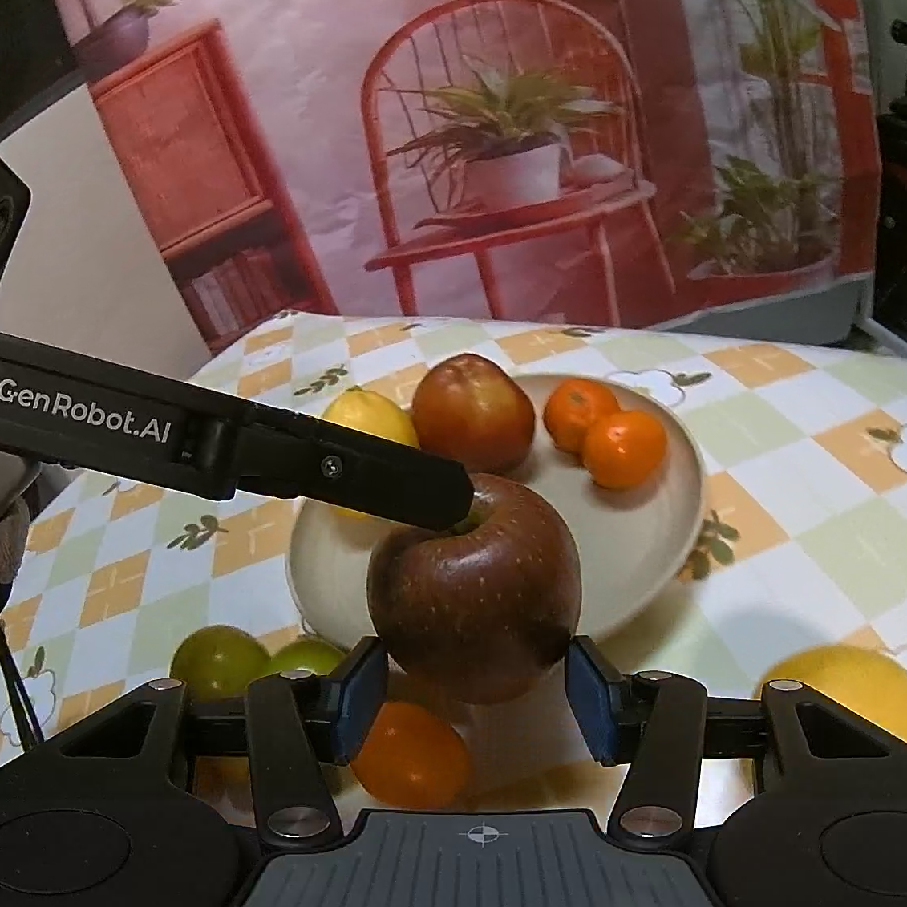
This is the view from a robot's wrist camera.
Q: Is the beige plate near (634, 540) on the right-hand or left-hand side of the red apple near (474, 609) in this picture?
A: right
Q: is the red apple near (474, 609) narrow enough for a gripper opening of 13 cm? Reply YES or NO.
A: YES
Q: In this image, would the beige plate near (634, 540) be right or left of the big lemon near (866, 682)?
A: left
